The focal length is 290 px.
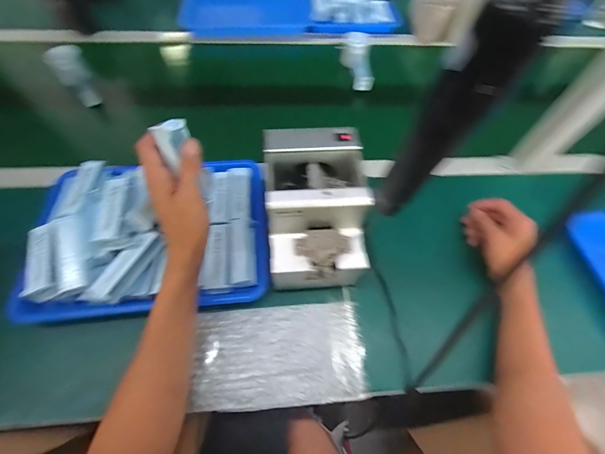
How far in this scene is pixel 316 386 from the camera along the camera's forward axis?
0.373m

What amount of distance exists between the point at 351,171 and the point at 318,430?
0.416m

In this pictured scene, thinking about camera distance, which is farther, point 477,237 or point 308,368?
point 477,237

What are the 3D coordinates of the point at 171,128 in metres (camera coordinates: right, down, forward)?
(-0.142, -0.106, 0.318)

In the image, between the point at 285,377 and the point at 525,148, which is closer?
the point at 285,377

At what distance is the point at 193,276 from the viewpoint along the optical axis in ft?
1.110

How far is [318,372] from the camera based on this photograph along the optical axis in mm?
382

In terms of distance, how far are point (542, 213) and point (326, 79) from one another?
81.7cm

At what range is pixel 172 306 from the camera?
1.034ft

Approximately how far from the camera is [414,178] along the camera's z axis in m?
0.236

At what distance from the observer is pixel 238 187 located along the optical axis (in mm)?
497

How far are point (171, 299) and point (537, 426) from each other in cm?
40.7

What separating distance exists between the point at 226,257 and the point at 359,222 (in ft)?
0.638

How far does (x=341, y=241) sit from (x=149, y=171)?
9.54 inches

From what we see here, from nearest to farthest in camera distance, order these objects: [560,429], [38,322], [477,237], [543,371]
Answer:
1. [560,429]
2. [543,371]
3. [38,322]
4. [477,237]

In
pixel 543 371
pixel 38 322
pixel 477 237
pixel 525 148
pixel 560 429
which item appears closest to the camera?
pixel 560 429

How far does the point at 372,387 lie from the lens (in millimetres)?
381

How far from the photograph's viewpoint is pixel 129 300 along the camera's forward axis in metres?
0.397

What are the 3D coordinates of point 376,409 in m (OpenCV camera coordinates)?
(0.251, 0.613, 0.989)

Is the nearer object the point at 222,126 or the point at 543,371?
the point at 543,371

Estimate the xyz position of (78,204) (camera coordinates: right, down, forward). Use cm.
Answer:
(-33.1, -3.4, 43.5)

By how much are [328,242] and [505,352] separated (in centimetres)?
26.3

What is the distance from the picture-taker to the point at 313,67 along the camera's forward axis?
1051 millimetres
